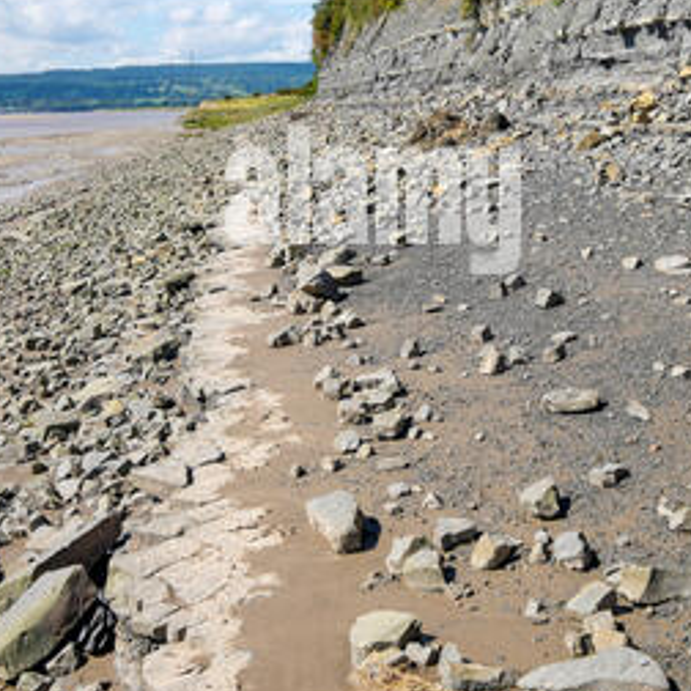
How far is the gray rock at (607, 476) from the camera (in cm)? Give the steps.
Edge pixels: (588, 479), (630, 472)
Physical size ≈ 27.1 cm
Apparent size = √((630 - 588)² + (479 - 472)²) = 43 px
Focal length ≈ 780 px
Distance from the camera = focal length × physical size / apparent size = 780 × 27.1 / 43 = 491.6 cm
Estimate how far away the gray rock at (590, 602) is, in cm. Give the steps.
Edge pixels: (564, 608), (616, 592)
Physical size ≈ 28.1 cm
Apparent size = √((616 - 564)² + (608 - 592)²) = 54 px
Distance from the camera = focal length × physical size / apparent size = 780 × 28.1 / 54 = 405.9 cm
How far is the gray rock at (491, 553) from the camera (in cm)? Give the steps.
Edge pixels: (470, 552), (517, 552)
Physical size ≈ 26.9 cm
Apparent size = 517 - 470 = 47 px
Distance from the camera = focal length × physical size / apparent size = 780 × 26.9 / 47 = 446.4 cm
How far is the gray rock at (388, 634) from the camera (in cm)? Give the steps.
Edge pixels: (349, 650), (419, 622)
Physical size ≈ 37.9 cm
Apparent size = √((419 - 349)² + (650 - 622)²) = 75 px
Distance from the camera = focal length × physical size / apparent size = 780 × 37.9 / 75 = 394.2 cm
